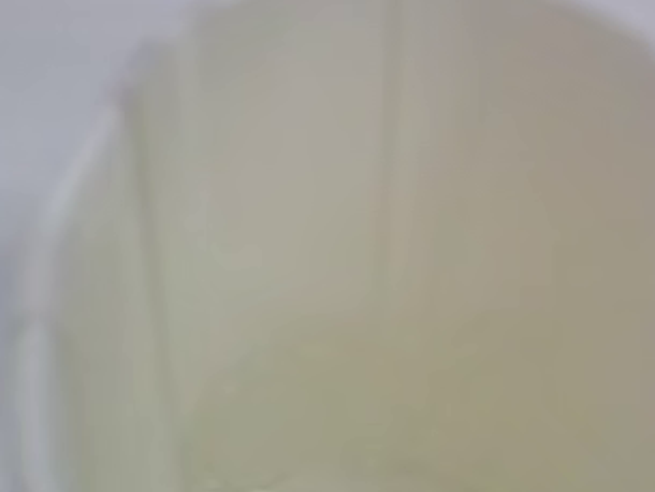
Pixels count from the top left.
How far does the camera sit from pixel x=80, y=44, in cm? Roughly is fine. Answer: 38
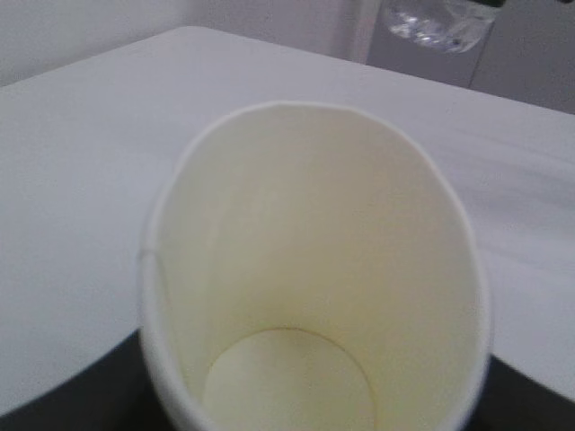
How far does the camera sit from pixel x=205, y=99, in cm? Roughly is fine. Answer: 45
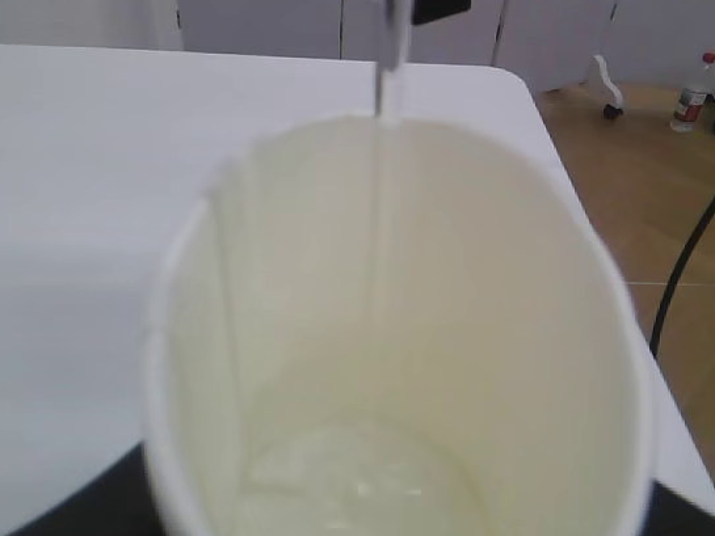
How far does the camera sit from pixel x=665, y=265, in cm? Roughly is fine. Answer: 136
